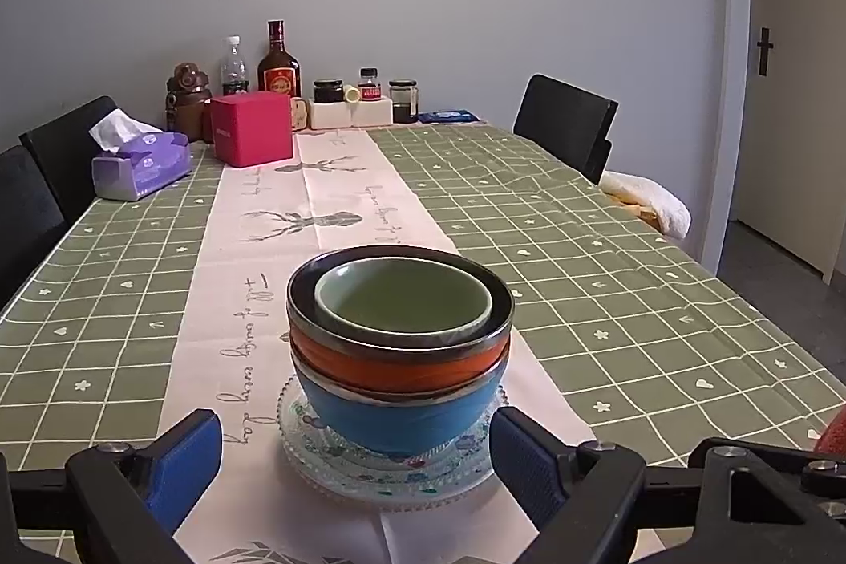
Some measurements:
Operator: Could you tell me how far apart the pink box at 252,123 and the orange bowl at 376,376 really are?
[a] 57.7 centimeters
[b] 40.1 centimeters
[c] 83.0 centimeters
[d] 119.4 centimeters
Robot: c
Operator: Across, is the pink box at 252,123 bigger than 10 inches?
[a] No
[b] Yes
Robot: a
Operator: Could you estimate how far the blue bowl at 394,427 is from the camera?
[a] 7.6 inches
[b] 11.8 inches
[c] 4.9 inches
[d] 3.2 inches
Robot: b
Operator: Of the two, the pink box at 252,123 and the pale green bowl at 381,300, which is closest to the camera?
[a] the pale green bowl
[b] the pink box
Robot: a
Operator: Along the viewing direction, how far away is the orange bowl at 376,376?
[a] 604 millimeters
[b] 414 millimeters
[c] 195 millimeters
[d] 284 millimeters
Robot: d
